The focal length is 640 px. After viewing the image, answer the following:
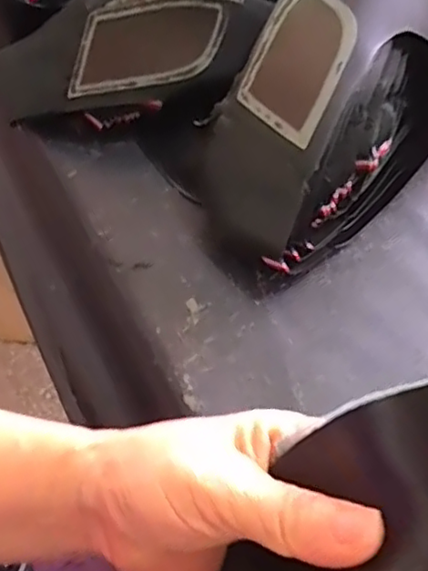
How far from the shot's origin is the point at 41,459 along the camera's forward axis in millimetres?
217

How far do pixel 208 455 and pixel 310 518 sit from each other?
0.130ft

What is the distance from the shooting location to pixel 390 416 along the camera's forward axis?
0.597 feet

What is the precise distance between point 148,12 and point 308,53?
10.5 cm

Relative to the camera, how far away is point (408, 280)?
0.378 meters

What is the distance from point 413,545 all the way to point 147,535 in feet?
0.264

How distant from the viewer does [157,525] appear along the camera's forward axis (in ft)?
0.648

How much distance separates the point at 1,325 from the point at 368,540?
117.1 cm

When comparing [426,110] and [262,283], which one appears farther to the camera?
[426,110]

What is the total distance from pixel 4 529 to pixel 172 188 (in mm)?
237

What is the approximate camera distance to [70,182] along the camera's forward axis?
40.3 cm

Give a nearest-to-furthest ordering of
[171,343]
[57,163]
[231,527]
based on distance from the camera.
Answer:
[231,527]
[171,343]
[57,163]

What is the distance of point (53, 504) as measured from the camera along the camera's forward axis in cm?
21.6

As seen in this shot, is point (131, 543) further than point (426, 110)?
No

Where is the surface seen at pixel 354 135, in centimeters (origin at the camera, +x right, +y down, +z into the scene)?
(7.5, -8.0, 35.5)

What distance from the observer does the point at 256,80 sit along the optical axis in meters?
0.361

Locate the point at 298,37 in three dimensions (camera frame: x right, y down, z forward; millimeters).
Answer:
(46, -137, 368)

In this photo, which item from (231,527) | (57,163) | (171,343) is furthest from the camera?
(57,163)

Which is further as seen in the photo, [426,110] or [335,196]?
[426,110]

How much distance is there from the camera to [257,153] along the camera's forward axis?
345mm

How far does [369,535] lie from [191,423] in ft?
0.223

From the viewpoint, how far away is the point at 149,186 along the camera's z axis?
399mm

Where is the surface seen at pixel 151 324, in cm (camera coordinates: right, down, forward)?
(-3.3, 2.1, 33.7)
